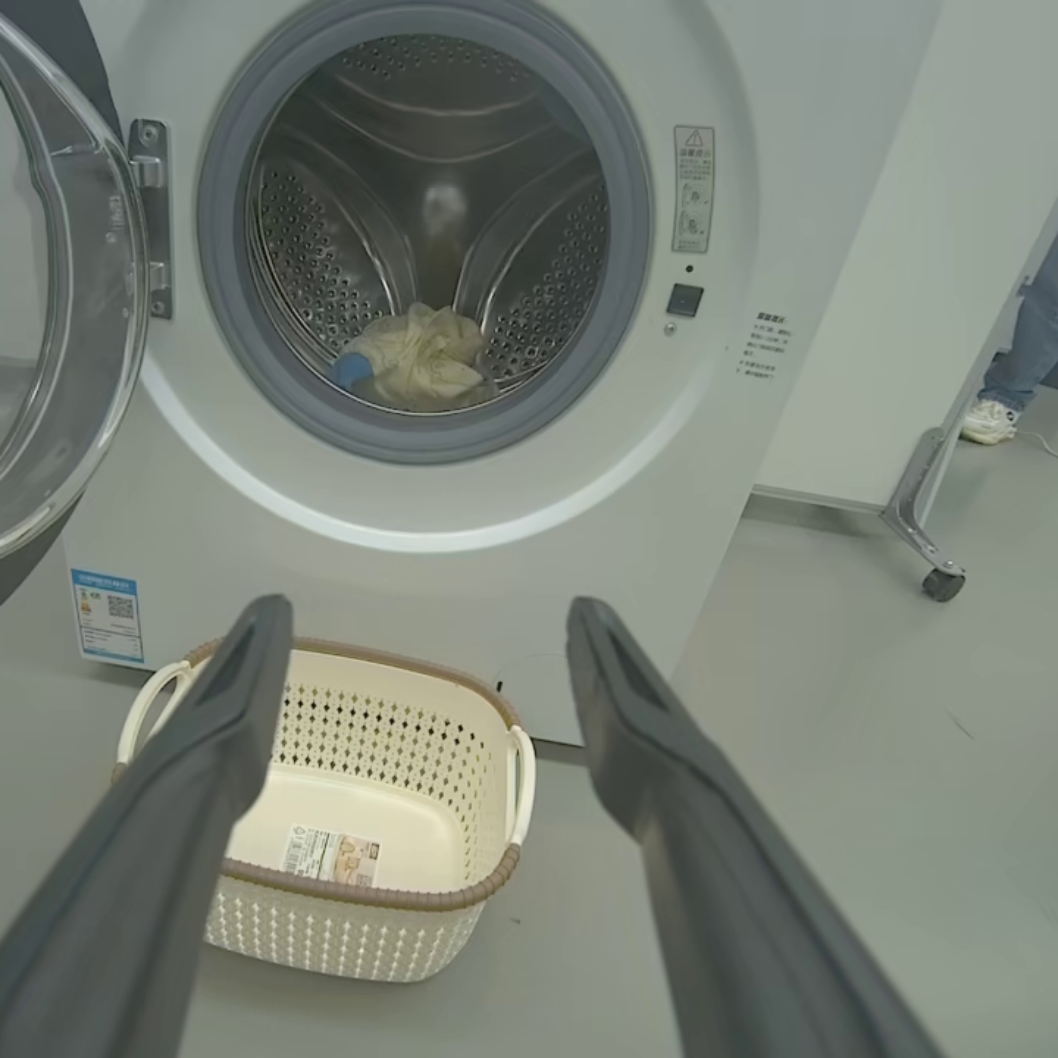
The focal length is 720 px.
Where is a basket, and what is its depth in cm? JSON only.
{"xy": [403, 766], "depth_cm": 67.5}
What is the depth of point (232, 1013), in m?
0.50
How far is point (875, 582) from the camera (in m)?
1.22
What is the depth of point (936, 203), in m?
1.06
